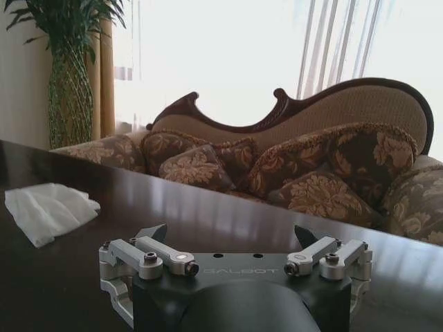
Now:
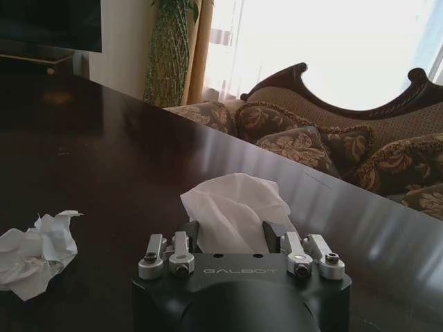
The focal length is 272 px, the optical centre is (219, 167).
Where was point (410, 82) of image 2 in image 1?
[276, 99]
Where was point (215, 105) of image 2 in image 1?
[119, 138]
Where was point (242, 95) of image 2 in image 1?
[148, 125]
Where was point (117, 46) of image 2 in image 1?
[15, 91]
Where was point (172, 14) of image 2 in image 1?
[67, 57]
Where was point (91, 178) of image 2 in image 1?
out of view
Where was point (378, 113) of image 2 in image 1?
[260, 126]
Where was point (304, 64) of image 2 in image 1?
[195, 93]
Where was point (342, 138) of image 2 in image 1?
[233, 151]
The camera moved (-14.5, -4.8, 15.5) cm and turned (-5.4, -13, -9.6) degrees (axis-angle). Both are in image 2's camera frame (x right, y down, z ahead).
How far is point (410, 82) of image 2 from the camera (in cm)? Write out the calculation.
Same point in image 1: (276, 99)
Lens distortion: small
With the camera's turn undone = (276, 99) rotated by (5.4, 13, 9.6) degrees = (362, 81)
Disparity in x = 362 - 410 = -48 px
Pixels from centre = 362 - 219 = 143 px
Depth = (focal length * move right - pixels from centre * move ahead) / disparity = (272 * (-14.5) - 143 * 15.5) / (-48) = (-3944 - 2216.5) / (-48) = -6160.5 / (-48) = 128.3 cm
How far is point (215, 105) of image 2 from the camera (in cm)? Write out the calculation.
Same point in image 1: (119, 138)
Lens distortion: small
With the camera's turn undone = (119, 138) rotated by (5.4, 13, 9.6) degrees = (191, 103)
Disparity in x = 191 - 215 = -24 px
Pixels from centre = 191 - 219 = -28 px
Depth = (focal length * move right - pixels from centre * move ahead) / disparity = (272 * (-14.5) - (-28) * 15.5) / (-24) = (-3944 - (-434)) / (-24) = -3510 / (-24) = 146.2 cm
